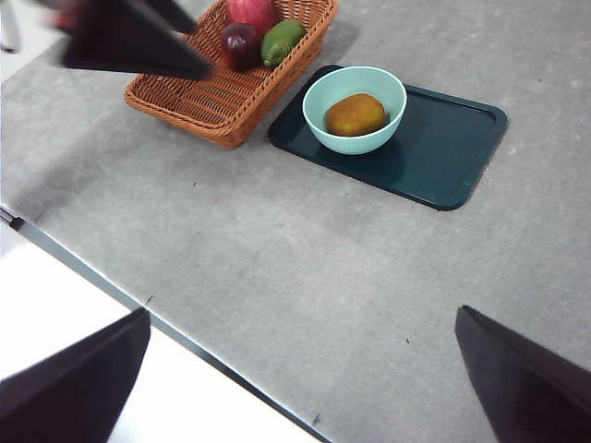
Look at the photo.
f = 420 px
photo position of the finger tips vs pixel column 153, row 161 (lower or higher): Lower.
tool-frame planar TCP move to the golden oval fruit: Right: 6 cm, up: 1 cm.
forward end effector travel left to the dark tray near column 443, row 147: 39 cm.
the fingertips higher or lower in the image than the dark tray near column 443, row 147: Lower.
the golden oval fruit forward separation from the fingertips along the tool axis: 40 cm.
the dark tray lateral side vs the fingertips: Right.
